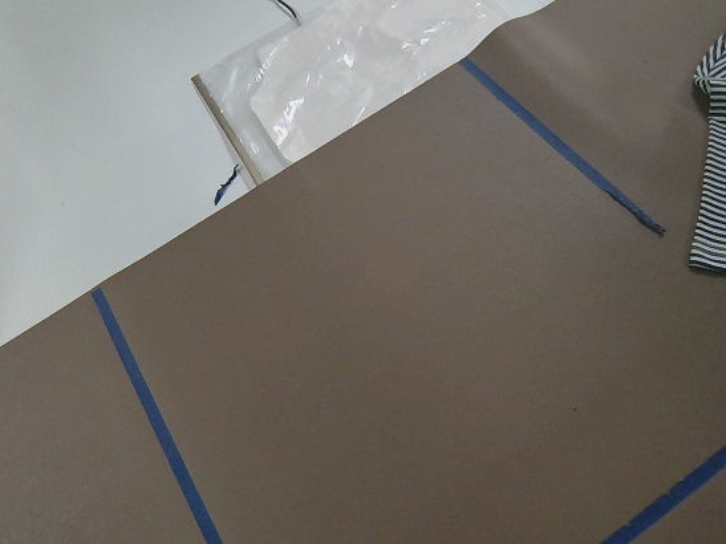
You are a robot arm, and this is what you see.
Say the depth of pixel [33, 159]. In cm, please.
about 79.0cm
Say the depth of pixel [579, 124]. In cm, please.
about 54.0cm
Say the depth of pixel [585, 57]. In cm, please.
about 57.4cm
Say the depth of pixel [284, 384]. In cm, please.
about 47.8cm
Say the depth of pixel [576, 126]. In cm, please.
about 53.9cm
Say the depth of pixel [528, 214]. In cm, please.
about 50.8cm
